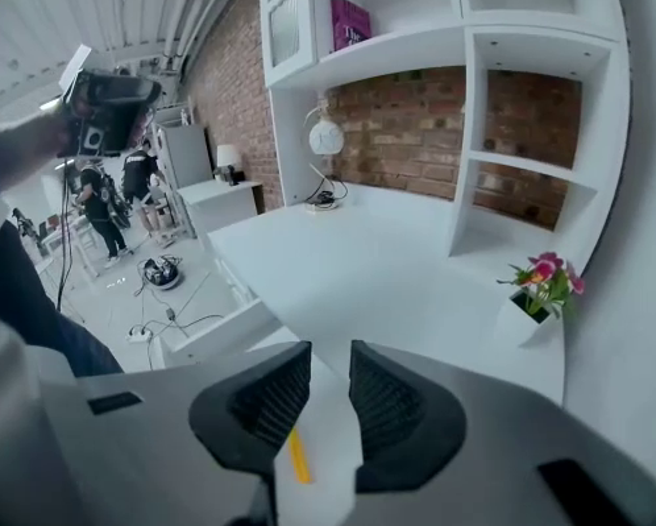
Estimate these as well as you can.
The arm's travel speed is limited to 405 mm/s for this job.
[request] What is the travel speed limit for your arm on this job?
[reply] The arm's travel speed limit is 405 mm/s.
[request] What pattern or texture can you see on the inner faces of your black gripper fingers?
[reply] The inner faces of the black fingers have a ridged texture.
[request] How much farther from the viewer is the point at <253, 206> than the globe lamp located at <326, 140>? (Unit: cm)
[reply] 102.3 cm.
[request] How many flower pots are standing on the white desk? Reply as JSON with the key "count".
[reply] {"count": 1}
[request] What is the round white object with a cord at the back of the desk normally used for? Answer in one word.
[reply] Lighting
